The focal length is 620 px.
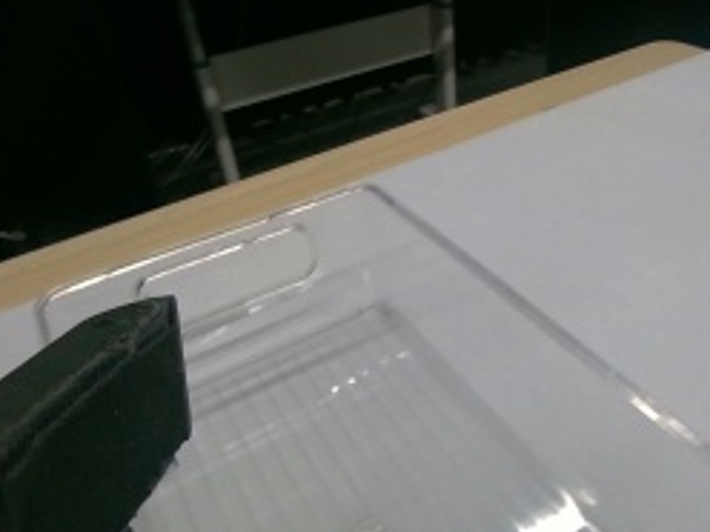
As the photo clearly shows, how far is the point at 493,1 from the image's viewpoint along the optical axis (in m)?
2.273

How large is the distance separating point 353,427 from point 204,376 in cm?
9.0

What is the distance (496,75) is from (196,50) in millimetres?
1264

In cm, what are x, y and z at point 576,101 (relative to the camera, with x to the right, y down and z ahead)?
(20.3, -15.1, 54.9)

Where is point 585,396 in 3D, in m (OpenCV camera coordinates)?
(0.111, 0.063, 0.286)

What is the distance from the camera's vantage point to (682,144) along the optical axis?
0.467m

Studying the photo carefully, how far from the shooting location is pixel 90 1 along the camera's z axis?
4.014 feet

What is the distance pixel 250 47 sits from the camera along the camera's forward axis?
1.772 m

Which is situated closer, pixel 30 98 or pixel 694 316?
pixel 694 316

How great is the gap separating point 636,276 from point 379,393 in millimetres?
171

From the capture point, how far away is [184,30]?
1.572 metres

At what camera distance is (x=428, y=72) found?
242.1 centimetres

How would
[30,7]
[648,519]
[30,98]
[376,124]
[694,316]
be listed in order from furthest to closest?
[376,124] → [30,98] → [30,7] → [694,316] → [648,519]

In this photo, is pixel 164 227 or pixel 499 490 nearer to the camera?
pixel 499 490

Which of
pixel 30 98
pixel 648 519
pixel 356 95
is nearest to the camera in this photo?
pixel 648 519

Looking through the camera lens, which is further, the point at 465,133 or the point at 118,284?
the point at 465,133

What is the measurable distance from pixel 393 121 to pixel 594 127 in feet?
5.593

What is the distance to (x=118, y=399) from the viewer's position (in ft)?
0.246

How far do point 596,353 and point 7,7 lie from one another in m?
1.298

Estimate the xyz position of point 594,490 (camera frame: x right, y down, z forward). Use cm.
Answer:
(10.1, 9.5, 25.0)

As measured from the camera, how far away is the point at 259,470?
28.3 cm

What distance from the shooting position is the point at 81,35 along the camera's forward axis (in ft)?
4.106

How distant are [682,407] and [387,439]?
0.141 meters
